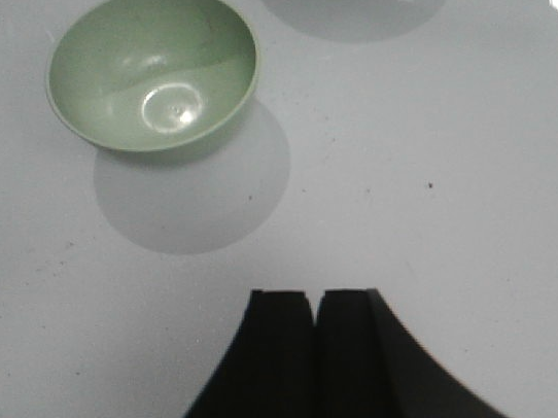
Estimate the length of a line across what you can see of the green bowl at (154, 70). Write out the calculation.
True size ≈ 13.2 cm
Edge pixels: (48, 70), (257, 70)
Size in the image = 257 − 48 = 209 px
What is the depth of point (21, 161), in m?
0.357
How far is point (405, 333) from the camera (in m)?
0.094
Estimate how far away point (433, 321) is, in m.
0.309
